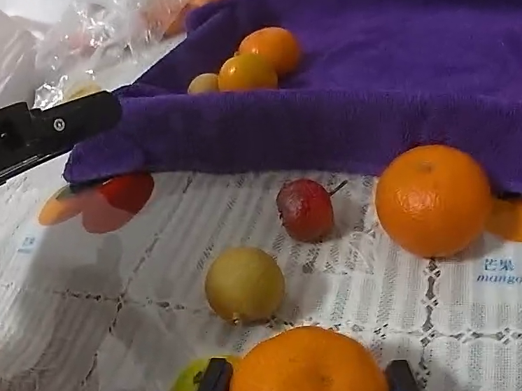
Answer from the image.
### Which is wider when you consider the real objects, the large orange at <434, 200> or the red fruit at <304, 209>?
the large orange

### On the screen, to get to the large orange at <434, 200>, which vertical direction does the small yellow fruit at <245, 284> need to take?
up

### The large orange at <434, 200>: which way does the red fruit at <304, 209> have to move to get there, right or left?
right

### Which direction, right or left, gets the small yellow fruit at <245, 284> over to the purple towel at <441, 66>?
right

### Hey, can you tell me whether the purple towel at <441, 66> is closer to the camera or farther from it than the small yellow fruit at <245, 284>?
farther

### I'm curious, is the small yellow fruit at <245, 284> narrower than 1.6 in?
yes

### From the purple towel at <441, 66>, which vertical direction in the image leads to the small yellow fruit at <245, 284>? Say up or down.
down

### Would you say the purple towel at <441, 66> is farther from the viewer than the large orange at <434, 200>, or closer to the viewer?
farther

